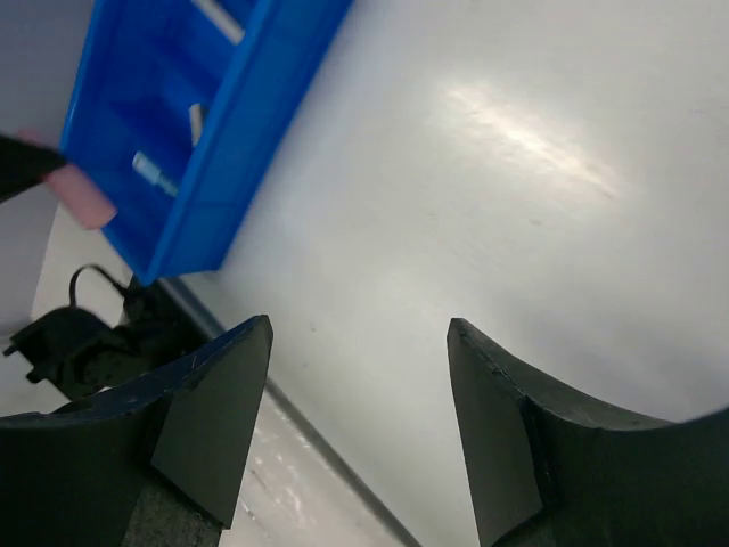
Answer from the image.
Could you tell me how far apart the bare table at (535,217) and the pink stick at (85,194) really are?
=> Approx. 12.8 inches.
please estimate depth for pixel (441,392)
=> Approx. 14.2 inches.
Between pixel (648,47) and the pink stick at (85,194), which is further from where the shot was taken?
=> The pink stick at (85,194).
